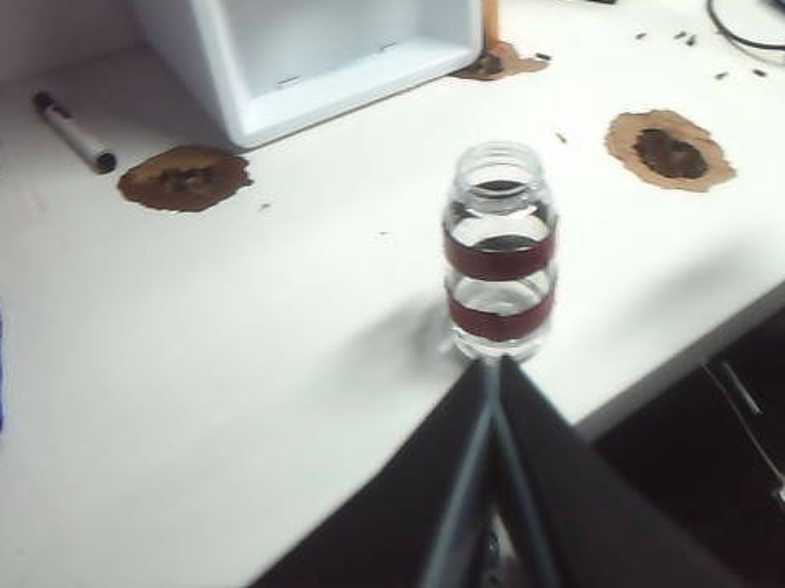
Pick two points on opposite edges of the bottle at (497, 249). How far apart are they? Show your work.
True span ~ 5.9 cm
Endpoints: (444, 248), (552, 251)
Span in pixels = sqrt((552 - 444)**2 + (251 - 248)**2) = 108 px
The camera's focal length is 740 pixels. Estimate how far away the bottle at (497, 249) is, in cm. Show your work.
Depth = focal length * true span / span in pixels = 740 * 5.9 / 108 = 40.4 cm
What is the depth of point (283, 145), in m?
0.634
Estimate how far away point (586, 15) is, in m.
0.797
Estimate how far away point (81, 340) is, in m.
0.485
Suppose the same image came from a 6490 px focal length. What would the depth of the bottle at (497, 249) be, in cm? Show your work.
Depth = focal length * true span / span in pixels = 6490 * 5.9 / 108 = 354.5 cm
